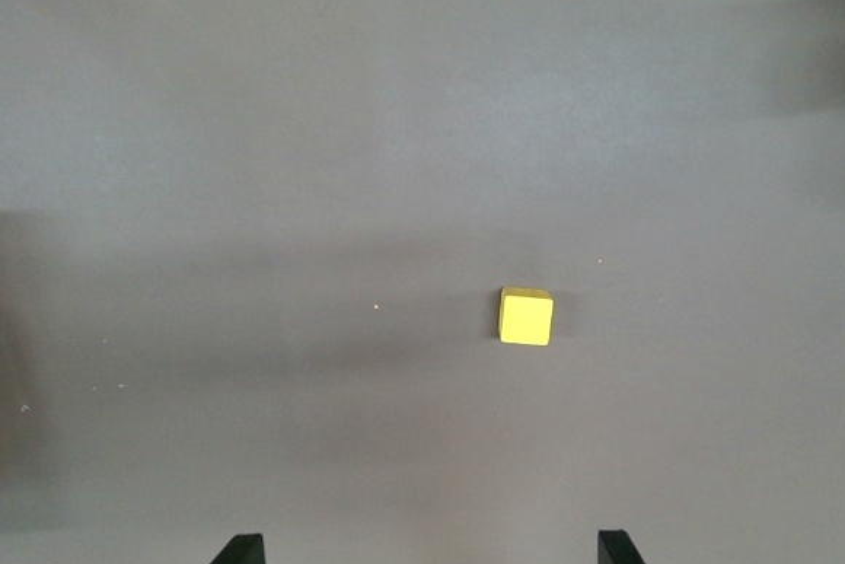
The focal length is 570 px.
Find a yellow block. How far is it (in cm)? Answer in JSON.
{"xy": [526, 312], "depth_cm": 57.3}
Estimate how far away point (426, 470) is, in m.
0.679
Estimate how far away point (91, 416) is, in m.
0.662
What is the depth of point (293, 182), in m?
0.584
